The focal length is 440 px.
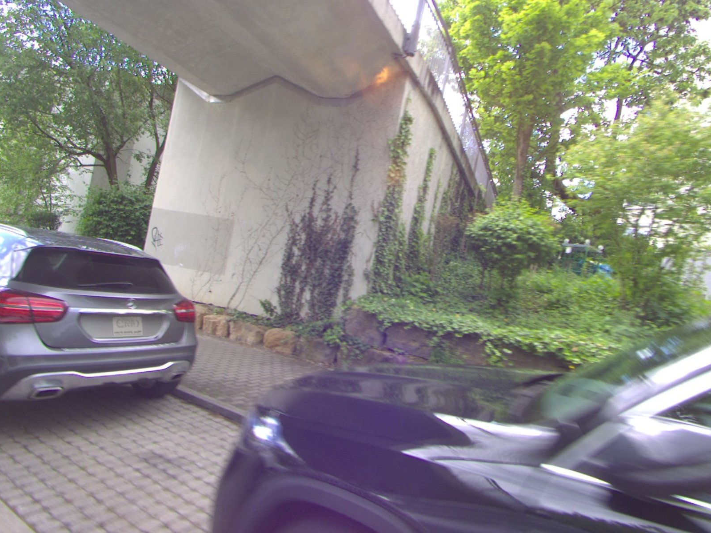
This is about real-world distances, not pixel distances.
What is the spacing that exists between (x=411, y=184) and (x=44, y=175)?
1295cm

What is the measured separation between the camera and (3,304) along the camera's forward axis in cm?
322

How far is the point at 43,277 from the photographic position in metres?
3.38

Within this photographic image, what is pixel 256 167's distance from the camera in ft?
29.8

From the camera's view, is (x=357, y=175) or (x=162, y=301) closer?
(x=162, y=301)

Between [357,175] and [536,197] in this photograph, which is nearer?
[357,175]

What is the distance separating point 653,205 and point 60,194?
62.8 feet

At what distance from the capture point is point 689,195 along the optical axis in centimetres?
569

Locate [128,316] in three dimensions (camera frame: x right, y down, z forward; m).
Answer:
(-1.81, 0.39, 3.62)

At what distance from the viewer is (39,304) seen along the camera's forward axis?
3.30 metres

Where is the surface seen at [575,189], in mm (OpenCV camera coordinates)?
(3144, -1059, 6109)

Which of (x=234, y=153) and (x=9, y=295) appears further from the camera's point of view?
(x=234, y=153)

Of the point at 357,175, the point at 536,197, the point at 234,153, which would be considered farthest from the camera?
the point at 536,197

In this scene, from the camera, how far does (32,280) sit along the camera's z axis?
3190 mm

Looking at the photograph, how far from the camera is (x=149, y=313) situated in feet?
12.4

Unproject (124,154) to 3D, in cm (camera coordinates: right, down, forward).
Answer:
(-944, -440, 1874)

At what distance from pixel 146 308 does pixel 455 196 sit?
29.6 feet

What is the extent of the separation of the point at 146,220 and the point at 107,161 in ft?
16.6

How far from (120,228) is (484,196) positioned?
10.8 m

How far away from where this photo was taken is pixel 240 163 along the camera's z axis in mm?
9279

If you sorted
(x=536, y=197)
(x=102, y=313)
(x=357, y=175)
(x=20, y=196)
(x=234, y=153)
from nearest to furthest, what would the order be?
(x=102, y=313) < (x=357, y=175) < (x=234, y=153) < (x=536, y=197) < (x=20, y=196)

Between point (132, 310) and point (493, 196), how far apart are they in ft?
46.8

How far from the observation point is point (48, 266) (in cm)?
338
